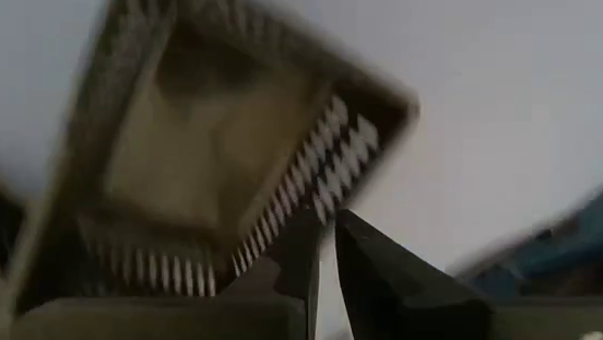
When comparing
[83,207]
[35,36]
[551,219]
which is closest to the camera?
[35,36]

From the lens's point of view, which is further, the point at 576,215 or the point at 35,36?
the point at 576,215

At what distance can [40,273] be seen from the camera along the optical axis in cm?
14.8

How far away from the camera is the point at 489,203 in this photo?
264mm

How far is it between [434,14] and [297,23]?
0.073 m

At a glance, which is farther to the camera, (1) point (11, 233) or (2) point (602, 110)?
(2) point (602, 110)

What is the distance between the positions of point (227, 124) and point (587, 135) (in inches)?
10.12

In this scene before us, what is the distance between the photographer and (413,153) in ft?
0.724

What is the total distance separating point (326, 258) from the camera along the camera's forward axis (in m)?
0.240

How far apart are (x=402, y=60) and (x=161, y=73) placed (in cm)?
12.2

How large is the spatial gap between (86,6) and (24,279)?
11.6 centimetres

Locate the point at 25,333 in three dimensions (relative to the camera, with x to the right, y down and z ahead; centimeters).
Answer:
(-2.8, 1.7, 3.5)

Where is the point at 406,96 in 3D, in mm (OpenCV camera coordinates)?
(59, -41, 199)

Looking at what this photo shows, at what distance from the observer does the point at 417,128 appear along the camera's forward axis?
21.2 cm

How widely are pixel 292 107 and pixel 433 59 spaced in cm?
8.5

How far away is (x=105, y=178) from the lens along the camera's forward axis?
0.165 m

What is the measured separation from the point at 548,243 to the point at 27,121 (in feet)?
1.216

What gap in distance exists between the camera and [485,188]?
255 millimetres

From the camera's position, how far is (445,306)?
43 millimetres

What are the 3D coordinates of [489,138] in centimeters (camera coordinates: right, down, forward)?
(12.3, -2.1, 23.3)

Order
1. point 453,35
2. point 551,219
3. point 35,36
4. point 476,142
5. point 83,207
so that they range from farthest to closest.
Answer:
point 551,219, point 476,142, point 453,35, point 83,207, point 35,36

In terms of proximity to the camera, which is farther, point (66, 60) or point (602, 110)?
point (602, 110)

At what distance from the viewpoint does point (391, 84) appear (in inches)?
7.56
